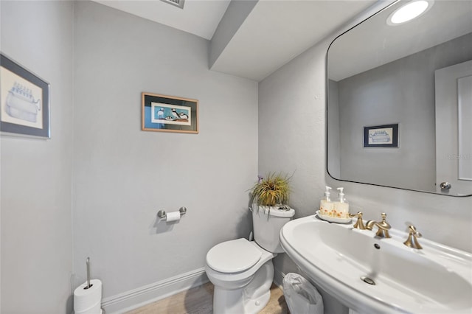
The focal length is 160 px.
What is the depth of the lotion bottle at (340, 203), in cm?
101.7
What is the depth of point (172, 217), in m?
1.424
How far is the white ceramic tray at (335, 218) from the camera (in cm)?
100.6
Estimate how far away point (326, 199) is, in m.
1.063
